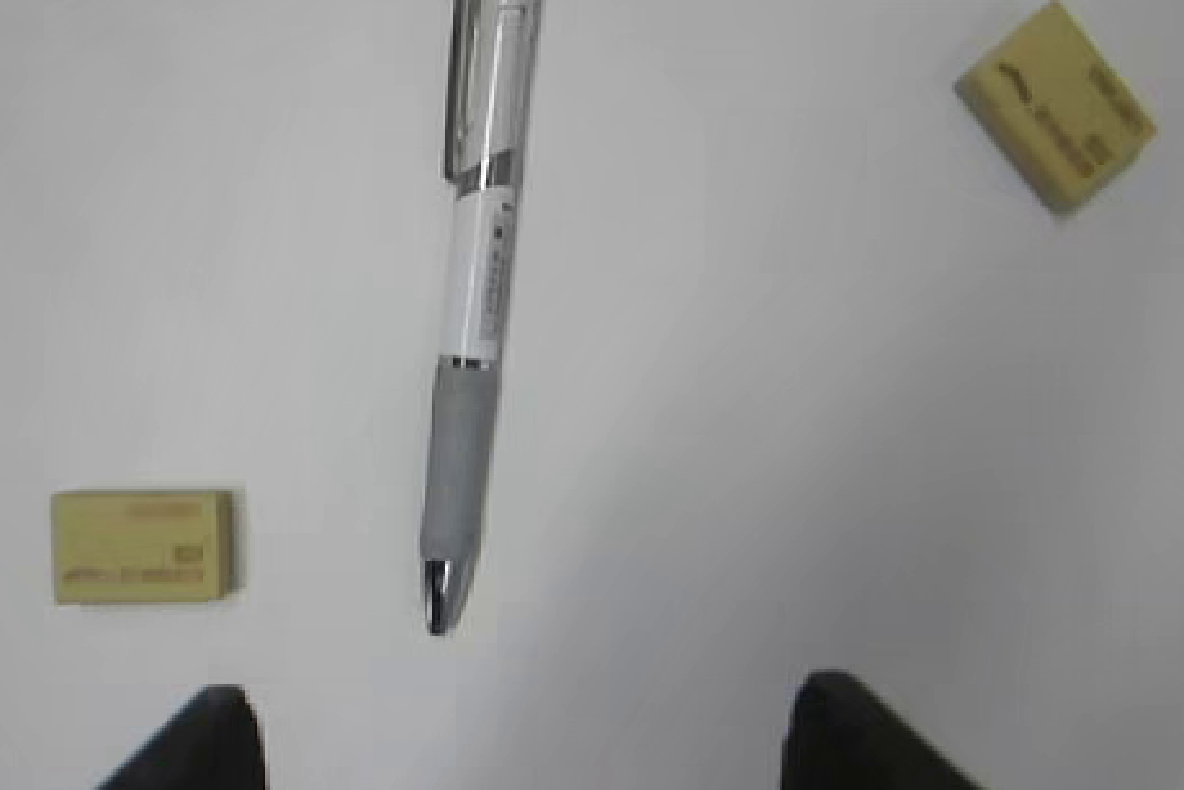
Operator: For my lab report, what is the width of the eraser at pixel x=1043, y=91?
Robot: 3.3 centimetres.
